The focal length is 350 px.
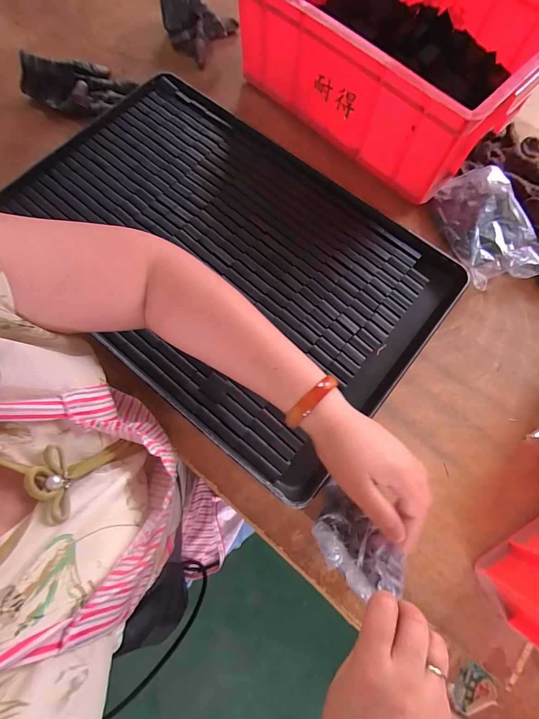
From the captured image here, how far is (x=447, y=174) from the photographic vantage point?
534mm

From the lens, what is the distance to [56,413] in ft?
0.805

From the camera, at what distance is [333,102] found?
0.517 meters

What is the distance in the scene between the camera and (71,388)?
0.262 meters

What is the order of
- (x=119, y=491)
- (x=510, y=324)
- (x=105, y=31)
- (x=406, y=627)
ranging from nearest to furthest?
(x=406, y=627) < (x=119, y=491) < (x=510, y=324) < (x=105, y=31)

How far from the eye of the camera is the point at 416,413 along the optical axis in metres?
0.444

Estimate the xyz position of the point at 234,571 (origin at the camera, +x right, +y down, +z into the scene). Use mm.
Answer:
(-104, 622, 1017)

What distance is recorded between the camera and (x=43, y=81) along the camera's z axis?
0.551 m

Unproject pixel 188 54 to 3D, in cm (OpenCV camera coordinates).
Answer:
(-14.4, -54.2, 61.5)

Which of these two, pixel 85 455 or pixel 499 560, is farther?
pixel 499 560

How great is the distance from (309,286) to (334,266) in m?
0.048

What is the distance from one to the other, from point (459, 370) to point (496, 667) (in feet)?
1.072

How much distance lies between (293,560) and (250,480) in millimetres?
103

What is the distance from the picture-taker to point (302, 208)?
510mm

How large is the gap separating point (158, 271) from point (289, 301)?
206mm

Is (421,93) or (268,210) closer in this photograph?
(421,93)

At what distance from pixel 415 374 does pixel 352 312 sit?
116 millimetres

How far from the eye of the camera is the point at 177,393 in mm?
431

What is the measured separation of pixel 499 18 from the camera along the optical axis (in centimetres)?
53.8

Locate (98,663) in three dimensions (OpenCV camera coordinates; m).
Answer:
(-0.109, 0.194, 0.221)

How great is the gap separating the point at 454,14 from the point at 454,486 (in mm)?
733

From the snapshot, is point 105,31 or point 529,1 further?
point 105,31

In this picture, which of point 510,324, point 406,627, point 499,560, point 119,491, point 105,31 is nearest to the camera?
point 406,627
